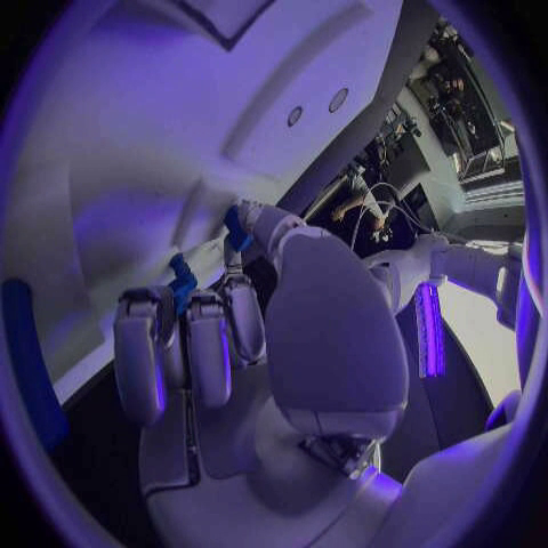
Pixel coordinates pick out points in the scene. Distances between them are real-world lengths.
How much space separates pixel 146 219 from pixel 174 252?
0.051 metres

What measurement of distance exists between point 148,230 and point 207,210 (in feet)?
0.134

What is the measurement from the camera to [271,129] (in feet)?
0.249

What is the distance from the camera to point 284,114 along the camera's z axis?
0.234 feet

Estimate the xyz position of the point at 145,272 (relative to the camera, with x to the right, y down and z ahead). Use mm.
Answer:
(-94, -1, 94)

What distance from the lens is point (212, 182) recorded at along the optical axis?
0.270 ft

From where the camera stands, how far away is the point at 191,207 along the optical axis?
0.085 m

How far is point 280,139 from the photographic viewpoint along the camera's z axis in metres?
0.091

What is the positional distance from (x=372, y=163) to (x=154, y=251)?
0.876 meters

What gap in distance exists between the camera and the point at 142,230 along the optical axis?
0.214 ft

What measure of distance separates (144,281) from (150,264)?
0.062 ft

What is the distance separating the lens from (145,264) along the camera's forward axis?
88mm

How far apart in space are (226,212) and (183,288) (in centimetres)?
8.8

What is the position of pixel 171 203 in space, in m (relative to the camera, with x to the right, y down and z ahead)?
(-0.054, -0.031, 0.071)

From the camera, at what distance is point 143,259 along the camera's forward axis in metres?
0.082

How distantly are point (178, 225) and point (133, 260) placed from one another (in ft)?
0.117

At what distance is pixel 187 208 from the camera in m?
0.084

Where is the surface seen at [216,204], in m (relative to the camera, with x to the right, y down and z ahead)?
(-0.038, -0.040, 0.103)
